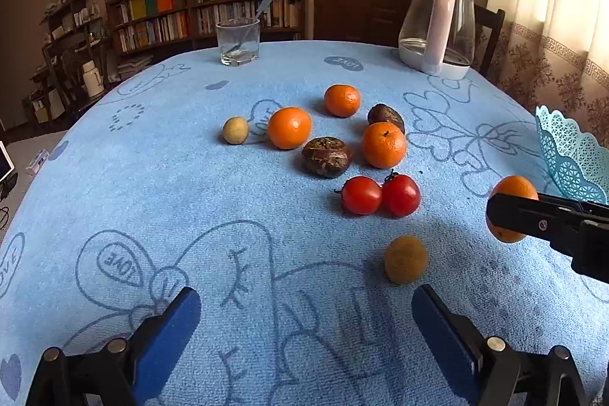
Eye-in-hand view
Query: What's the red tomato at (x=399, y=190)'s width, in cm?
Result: ~3.0 centimetres.
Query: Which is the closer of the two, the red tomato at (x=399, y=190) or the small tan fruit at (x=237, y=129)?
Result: The red tomato.
